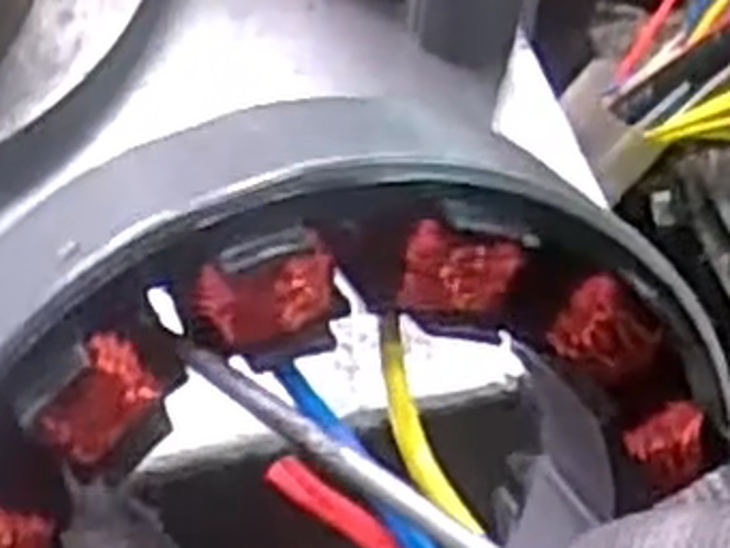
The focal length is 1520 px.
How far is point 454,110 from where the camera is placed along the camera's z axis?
19.59 inches

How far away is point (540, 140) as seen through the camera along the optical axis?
0.487 meters

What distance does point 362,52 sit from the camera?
50.7 centimetres

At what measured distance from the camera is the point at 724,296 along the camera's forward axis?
1.887ft

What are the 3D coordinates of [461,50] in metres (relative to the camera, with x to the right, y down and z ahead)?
(0.031, -0.073, 0.503)

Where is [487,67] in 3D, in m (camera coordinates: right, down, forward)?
(0.040, -0.068, 0.504)

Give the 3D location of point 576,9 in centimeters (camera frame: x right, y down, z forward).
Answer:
(9.3, -11.6, 67.6)

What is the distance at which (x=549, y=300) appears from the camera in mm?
195

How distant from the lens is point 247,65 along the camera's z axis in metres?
0.500

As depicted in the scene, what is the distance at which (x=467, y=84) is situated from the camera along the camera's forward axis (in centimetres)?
50.2

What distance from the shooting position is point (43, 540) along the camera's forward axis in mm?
182

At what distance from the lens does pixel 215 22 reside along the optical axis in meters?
0.509
